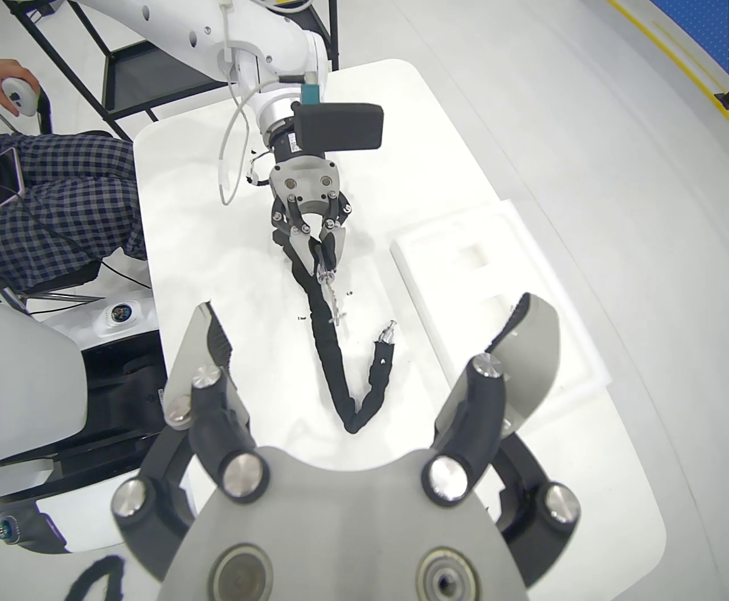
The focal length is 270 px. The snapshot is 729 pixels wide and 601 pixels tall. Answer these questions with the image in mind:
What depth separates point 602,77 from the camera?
1506 millimetres

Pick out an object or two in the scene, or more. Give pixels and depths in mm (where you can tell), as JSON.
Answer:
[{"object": "table", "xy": [399, 114], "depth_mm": 517}, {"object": "white foam tray", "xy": [418, 267], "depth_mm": 397}, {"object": "black sleeved cable", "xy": [327, 341]}]

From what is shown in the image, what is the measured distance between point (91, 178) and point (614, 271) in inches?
70.66

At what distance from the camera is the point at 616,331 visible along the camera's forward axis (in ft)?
3.372

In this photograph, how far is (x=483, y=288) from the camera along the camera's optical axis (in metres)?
0.397

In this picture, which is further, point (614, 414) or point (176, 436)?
point (614, 414)

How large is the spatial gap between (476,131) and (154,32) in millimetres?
1446

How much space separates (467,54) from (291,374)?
6.630 feet

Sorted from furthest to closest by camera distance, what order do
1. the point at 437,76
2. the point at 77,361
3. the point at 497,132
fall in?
the point at 437,76, the point at 497,132, the point at 77,361

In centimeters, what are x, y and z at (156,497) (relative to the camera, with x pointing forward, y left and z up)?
(6.3, 5.0, -5.2)

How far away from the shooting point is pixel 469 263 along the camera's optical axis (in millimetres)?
409

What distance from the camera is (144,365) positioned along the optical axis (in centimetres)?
68.0

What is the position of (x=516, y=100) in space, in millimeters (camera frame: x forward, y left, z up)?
(1403, -864, 1031)

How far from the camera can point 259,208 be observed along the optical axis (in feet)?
1.500

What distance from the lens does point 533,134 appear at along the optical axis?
133.1 centimetres

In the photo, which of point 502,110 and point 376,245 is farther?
point 502,110

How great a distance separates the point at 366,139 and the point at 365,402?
307 mm

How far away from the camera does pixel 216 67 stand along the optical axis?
0.279 meters
